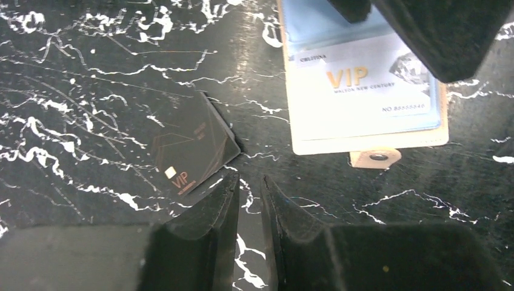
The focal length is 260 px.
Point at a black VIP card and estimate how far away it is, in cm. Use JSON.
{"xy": [195, 147], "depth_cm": 24.1}
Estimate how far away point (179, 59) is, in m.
0.246
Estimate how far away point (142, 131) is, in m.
0.274
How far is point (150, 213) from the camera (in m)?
0.284
